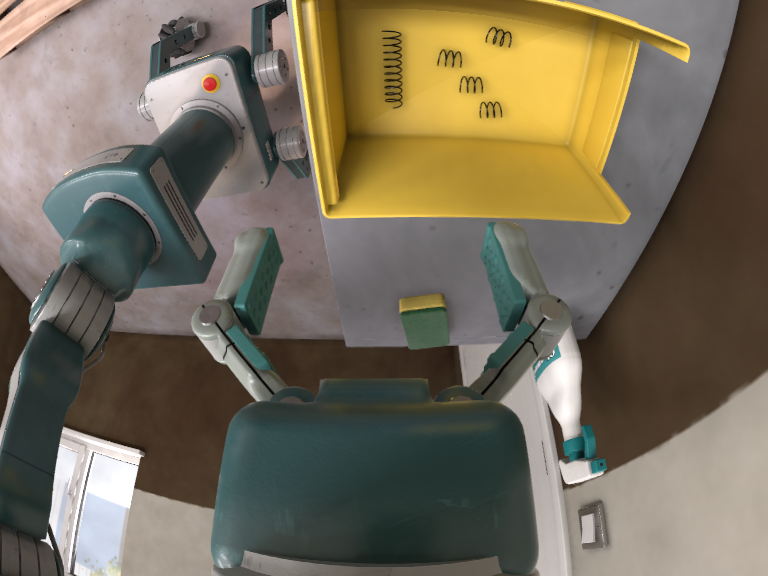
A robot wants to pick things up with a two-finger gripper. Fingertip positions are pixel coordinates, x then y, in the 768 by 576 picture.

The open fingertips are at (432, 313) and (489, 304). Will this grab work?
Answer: No

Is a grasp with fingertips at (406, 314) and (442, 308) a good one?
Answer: No

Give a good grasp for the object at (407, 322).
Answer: [[397, 320], [453, 313]]

